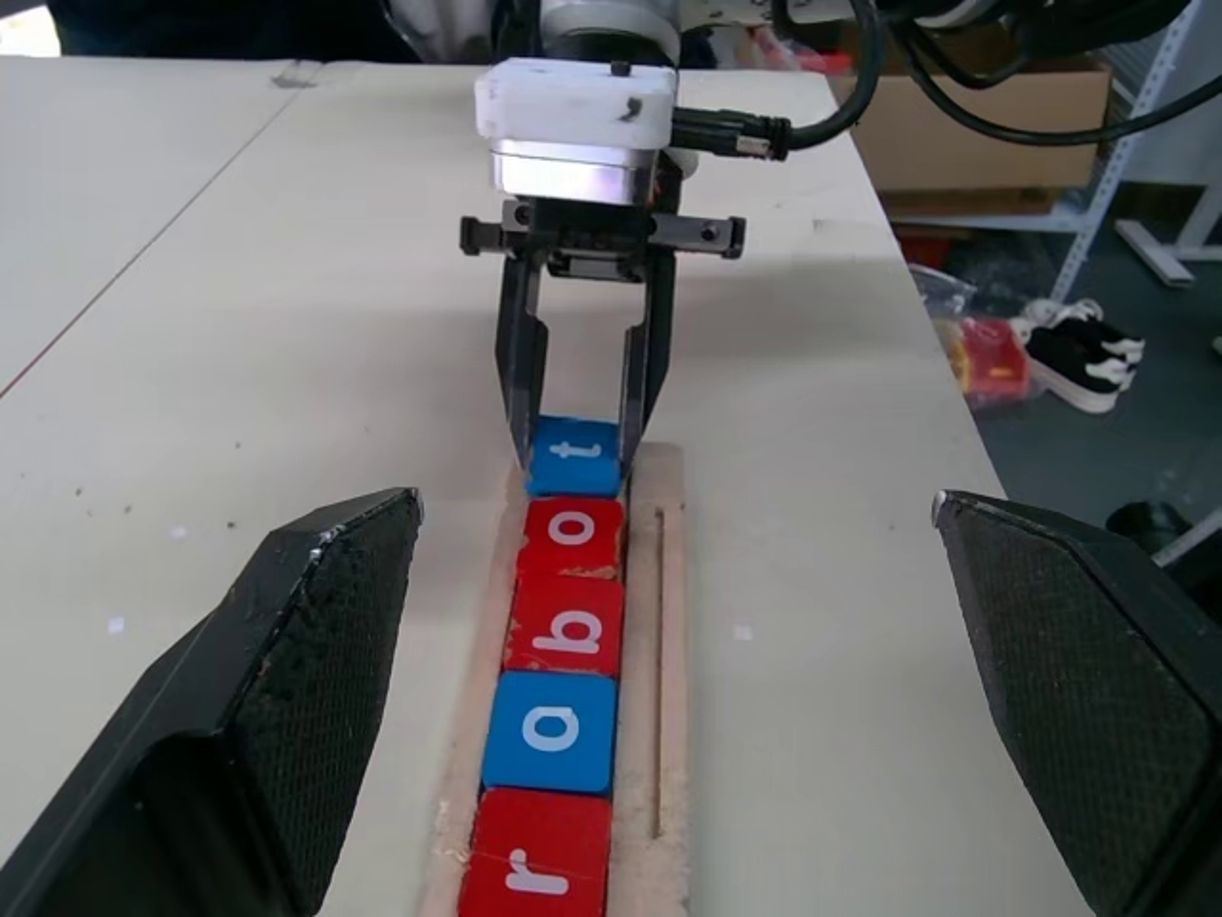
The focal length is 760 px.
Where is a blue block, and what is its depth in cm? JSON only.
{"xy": [554, 721], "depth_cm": 18.9}
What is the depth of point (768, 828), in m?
0.18
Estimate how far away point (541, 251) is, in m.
0.23
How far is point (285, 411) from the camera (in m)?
0.28
